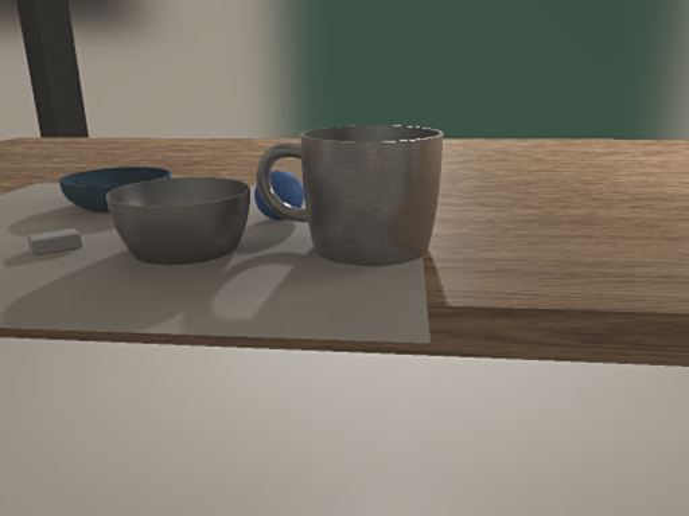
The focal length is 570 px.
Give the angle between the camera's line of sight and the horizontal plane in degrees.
19°

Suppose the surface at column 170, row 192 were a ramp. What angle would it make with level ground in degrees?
82°

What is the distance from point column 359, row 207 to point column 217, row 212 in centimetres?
8.9 centimeters

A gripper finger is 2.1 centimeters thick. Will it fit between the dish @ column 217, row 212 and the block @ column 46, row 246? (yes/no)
Yes

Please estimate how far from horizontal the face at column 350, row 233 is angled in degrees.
82°

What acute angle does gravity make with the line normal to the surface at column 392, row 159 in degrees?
90°

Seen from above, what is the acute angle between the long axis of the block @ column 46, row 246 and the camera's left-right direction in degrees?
36°

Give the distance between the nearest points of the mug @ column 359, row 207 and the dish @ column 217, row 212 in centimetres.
0.7 centimeters

